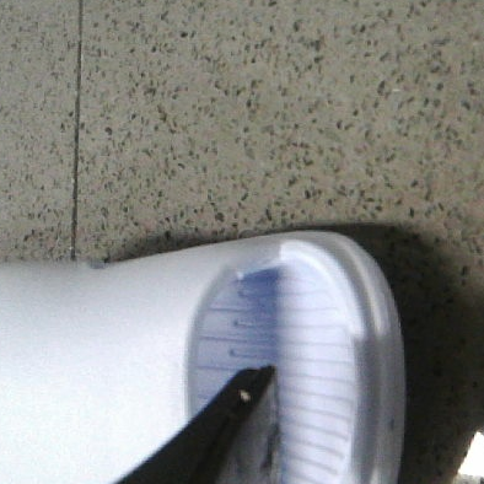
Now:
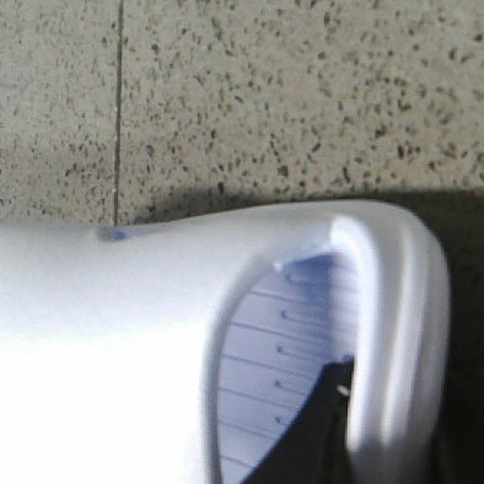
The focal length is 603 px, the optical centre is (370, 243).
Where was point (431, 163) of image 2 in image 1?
[329, 201]
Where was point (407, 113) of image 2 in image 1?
[310, 167]
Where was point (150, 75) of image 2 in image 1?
[104, 151]
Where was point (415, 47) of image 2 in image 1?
[313, 120]
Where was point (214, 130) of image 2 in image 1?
[161, 191]
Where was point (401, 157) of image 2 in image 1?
[308, 198]
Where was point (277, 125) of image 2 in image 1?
[213, 183]
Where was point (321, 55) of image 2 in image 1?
[245, 129]
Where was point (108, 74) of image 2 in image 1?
[66, 153]
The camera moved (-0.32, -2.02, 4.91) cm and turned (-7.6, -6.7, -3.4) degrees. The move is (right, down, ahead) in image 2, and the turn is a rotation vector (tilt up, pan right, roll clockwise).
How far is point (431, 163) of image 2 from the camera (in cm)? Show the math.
Same point in image 1: (329, 201)
Lens distortion: small
Corrected for the turn = (329, 201) rotated by (7.6, 6.7, 3.4) degrees = (405, 119)
Disparity in y = 119 - 163 = -44 px
Pixels from centre = 119 - 243 = -124 px
Depth = (focal length * move down - pixels from centre * move ahead) / disparity = (603 * (-2.02) - (-124) * 4.91) / (-44) = (-1218.06 - (-608.84)) / (-44) = -609.22 / (-44) = 13.8 cm
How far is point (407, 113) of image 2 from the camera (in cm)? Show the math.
Same point in image 1: (310, 167)
Lens distortion: small
Corrected for the turn = (310, 167) rotated by (7.6, 6.7, 3.4) degrees = (387, 83)
Disparity in y = 83 - 113 = -30 px
Pixels from centre = 83 - 243 = -160 px
Depth = (focal length * move down - pixels from centre * move ahead) / disparity = (603 * (-2.02) - (-160) * 4.91) / (-30) = (-1218.06 - (-785.6)) / (-30) = -432.46 / (-30) = 14.4 cm
